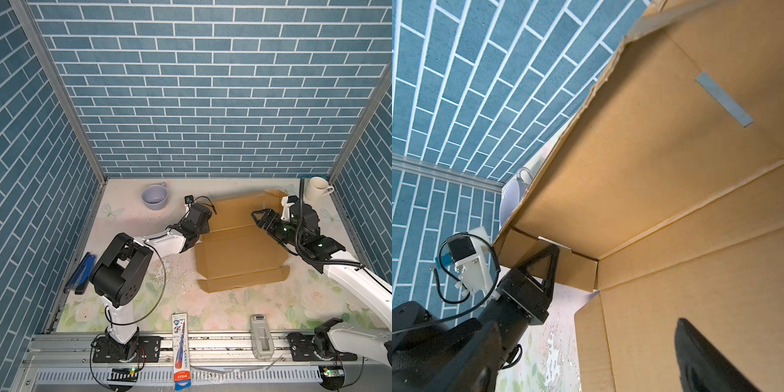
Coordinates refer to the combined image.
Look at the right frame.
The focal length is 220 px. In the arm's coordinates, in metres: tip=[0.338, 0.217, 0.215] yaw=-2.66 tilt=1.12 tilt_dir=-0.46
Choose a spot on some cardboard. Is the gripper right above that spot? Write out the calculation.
Cardboard: at (705, 271)
Spot straight below the gripper: (735, 310)
Error right in the picture ≈ -0.020 m
Error up in the picture ≈ 0.034 m
Picture right, in the arm's axes = (cos(yaw), sin(yaw)) = (cos(-2.66), sin(-2.66)) = (-0.886, -0.463)
Picture up, in the arm's axes = (-sin(yaw), cos(yaw)) = (0.463, -0.886)
Move = error right · picture right + error up · picture up = -0.020 · (-0.886, -0.463) + 0.034 · (0.463, -0.886) = (0.033, -0.021) m
Target = tip + move = (0.338, 0.217) + (0.033, -0.021) = (0.371, 0.196) m
Length of the move = √(0.033² + (-0.021)²) = 0.039 m
Lined up (within 0.02 m)? 0.039 ≥ 0.02, so no
